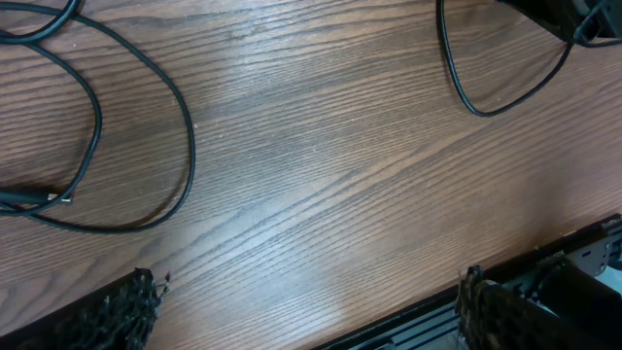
**Question:** sideways move needed to align with the plug seen at (x=40, y=197) (inches)? A rough figure will do.
**Answer:** 7 left

